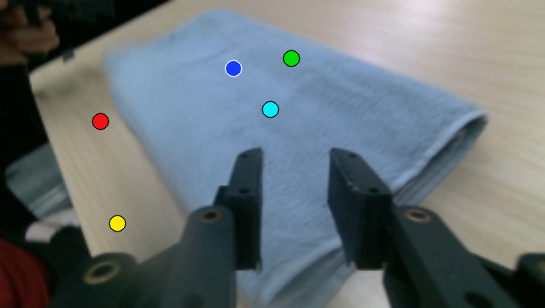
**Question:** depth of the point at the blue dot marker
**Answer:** About 32.9 cm

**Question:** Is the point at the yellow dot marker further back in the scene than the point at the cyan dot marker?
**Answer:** No

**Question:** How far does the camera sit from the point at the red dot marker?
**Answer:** About 33.8 cm

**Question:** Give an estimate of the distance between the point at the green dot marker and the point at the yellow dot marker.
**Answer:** About 22.8 cm

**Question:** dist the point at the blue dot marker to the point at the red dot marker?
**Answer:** About 17.4 cm

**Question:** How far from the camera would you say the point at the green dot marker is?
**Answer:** About 29.8 cm

